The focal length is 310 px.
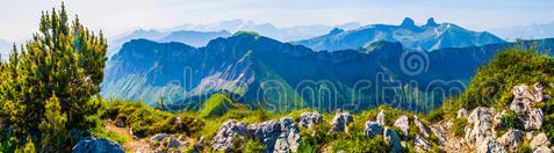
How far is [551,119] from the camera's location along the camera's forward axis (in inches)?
437

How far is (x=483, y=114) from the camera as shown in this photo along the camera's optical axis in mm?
13083

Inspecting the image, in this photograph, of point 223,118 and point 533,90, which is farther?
point 223,118

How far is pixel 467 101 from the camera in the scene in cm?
1469

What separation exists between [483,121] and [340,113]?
24.0 ft

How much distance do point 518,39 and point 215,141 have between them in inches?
712

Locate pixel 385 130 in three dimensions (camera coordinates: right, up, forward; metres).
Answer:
(5.27, -2.57, 13.82)

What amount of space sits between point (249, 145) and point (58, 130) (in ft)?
25.6

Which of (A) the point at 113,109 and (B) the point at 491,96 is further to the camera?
(A) the point at 113,109

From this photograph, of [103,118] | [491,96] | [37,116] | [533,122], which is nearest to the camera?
[533,122]

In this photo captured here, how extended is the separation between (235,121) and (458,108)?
13.0 meters

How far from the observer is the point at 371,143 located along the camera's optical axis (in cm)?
1287

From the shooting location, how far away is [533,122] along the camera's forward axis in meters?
11.6

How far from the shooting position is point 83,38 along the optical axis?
18544mm

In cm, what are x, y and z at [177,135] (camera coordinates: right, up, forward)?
(-569, -362, 2066)

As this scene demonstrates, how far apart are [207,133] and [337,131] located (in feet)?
25.2

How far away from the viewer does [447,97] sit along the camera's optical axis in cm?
1784

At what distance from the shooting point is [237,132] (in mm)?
17135

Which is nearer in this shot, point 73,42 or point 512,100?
point 512,100

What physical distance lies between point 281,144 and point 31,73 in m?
12.0

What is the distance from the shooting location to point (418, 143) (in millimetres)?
13625

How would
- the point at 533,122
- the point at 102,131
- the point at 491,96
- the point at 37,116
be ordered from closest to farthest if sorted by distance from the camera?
the point at 533,122
the point at 491,96
the point at 37,116
the point at 102,131

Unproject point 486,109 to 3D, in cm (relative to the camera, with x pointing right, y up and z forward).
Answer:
(1038, -163, 1331)
